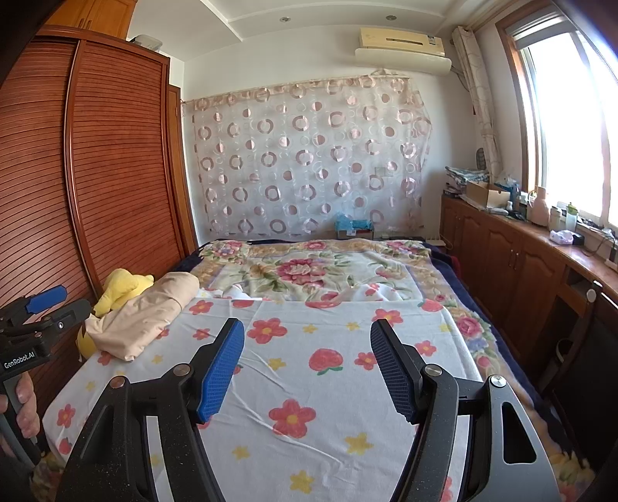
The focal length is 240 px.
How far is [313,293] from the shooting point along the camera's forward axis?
1.056m

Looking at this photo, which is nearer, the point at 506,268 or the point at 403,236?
the point at 506,268

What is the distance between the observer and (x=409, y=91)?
155.0 centimetres

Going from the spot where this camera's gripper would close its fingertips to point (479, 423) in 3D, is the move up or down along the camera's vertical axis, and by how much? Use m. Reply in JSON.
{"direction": "down", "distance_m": 0.023}

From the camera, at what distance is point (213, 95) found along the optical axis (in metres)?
1.722

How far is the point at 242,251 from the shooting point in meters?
1.490

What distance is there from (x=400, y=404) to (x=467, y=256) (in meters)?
1.884

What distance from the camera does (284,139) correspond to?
1.875 metres

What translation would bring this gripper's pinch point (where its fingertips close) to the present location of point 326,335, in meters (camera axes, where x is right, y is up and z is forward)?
(0.036, -0.109, 0.330)

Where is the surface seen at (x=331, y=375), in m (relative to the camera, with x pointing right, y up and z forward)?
(0.041, -0.189, 0.368)

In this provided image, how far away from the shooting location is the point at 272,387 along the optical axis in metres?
0.353

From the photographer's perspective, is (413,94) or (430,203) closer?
(413,94)

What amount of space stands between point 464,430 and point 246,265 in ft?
4.244

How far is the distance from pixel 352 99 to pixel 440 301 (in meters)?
1.752

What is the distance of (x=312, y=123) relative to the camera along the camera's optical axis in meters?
1.797

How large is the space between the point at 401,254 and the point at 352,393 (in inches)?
45.45

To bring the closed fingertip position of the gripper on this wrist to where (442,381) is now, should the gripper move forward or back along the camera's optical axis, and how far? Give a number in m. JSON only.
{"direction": "back", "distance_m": 0.062}

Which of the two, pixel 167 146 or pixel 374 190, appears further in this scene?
pixel 374 190

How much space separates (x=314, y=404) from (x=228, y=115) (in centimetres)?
228.8

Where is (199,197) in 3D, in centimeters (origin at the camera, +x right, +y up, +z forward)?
(-108.8, 66.0, 215.9)

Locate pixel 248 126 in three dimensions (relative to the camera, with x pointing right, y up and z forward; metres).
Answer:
(-0.527, 1.228, 1.841)

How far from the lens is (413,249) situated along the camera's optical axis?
1382mm

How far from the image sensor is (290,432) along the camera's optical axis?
0.274 metres

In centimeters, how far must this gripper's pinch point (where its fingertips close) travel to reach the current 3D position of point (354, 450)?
24.5

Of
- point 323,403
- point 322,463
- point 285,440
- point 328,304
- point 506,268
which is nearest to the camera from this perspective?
point 322,463

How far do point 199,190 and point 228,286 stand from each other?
146.0 centimetres

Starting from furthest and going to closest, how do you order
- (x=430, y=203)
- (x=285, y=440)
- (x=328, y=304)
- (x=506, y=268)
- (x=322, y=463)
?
(x=430, y=203), (x=506, y=268), (x=328, y=304), (x=285, y=440), (x=322, y=463)
